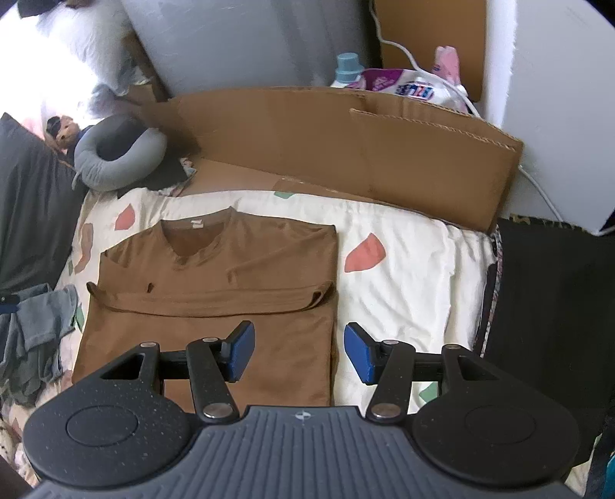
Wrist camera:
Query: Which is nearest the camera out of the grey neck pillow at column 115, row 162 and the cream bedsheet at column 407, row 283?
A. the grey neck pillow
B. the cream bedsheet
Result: B.
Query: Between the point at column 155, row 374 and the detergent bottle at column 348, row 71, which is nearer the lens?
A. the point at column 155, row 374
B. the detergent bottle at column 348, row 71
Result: A.
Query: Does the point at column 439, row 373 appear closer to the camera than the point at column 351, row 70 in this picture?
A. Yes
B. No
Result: A.
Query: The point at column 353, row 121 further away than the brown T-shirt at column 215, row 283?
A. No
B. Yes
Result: A.
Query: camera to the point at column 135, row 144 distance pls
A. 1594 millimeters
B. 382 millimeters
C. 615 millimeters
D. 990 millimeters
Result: C.
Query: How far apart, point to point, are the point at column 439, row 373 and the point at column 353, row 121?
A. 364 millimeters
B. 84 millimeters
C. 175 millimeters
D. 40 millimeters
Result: A.
